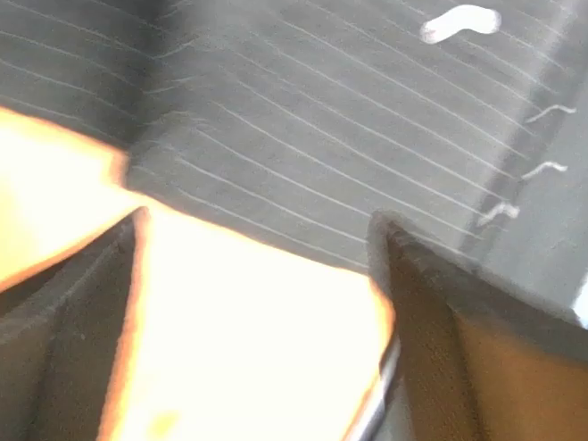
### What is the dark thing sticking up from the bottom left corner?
Probably a gripper finger

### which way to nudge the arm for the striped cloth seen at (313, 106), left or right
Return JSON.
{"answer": "right"}

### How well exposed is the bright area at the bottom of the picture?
It is badly overexposed, washed out to nearly pure white and pale yellow.

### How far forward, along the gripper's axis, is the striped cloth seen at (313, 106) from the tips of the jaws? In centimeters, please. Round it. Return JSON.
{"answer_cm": 13}

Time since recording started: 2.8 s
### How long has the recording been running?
The recording has been running for 2.8 seconds.

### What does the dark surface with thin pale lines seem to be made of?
Fabric, it seems

